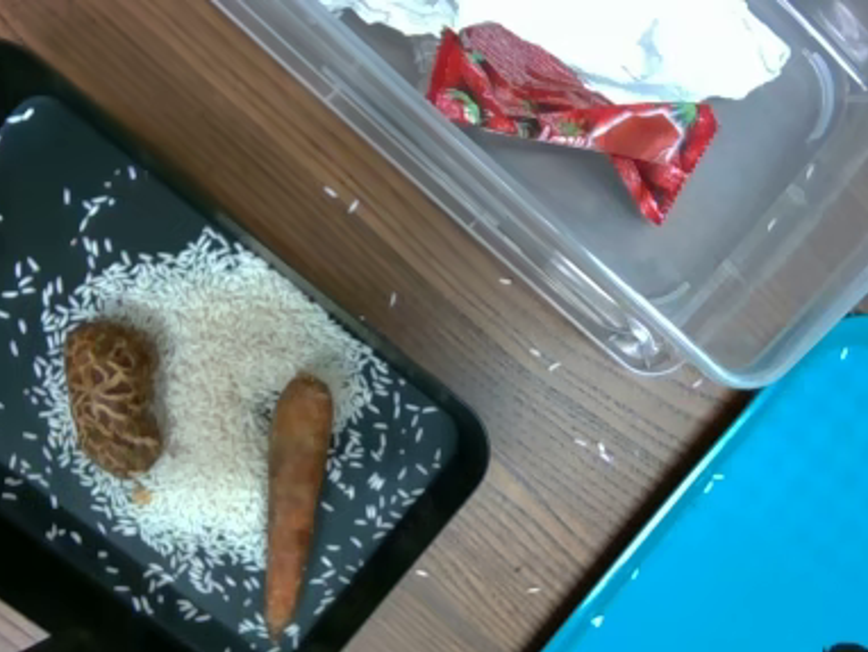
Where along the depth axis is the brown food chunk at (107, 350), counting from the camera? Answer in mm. Around 308 millimeters
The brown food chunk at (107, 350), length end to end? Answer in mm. Around 67 millimeters
